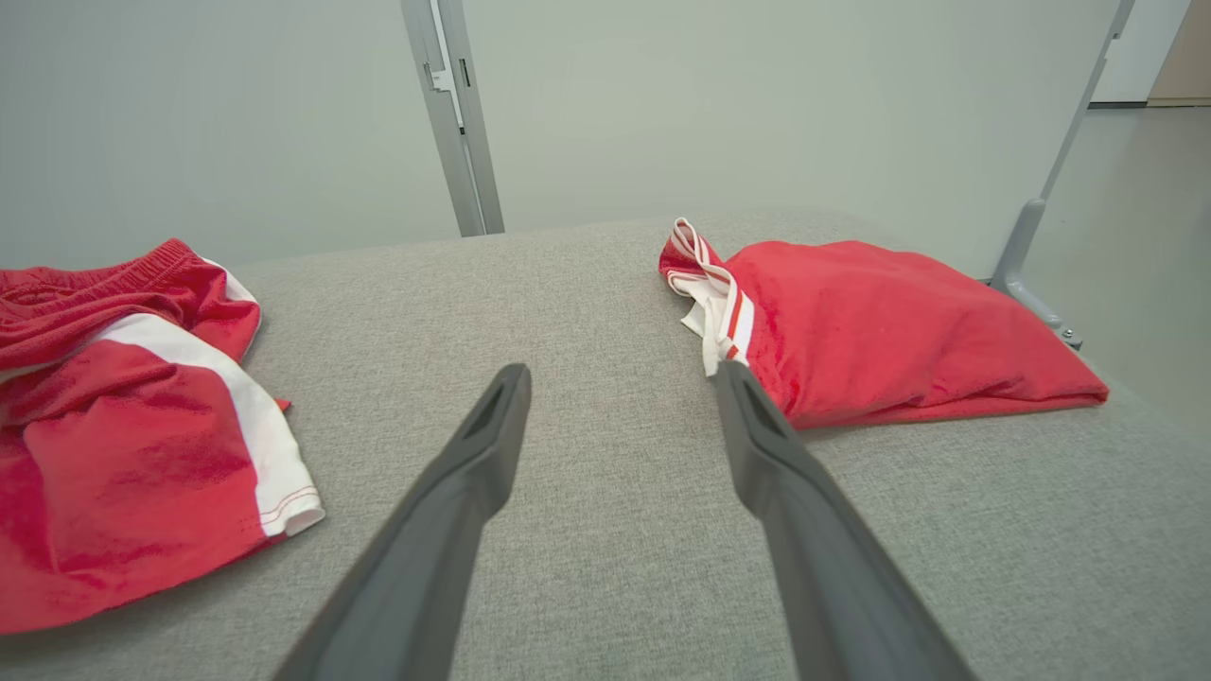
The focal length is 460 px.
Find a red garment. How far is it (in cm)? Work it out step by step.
Location: (876, 339)
Edges: (686, 317), (1087, 368)
Size in the image = sqrt((1087 - 686)^2 + (368 - 317)^2) = 404 px
Real size ≈ 22.6 cm
Depth = focal length * real size / size in the image = 460 * 22.6 / 404 = 25.7 cm
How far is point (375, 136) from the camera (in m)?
0.62
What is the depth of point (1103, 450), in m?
0.22
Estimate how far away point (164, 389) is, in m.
0.20
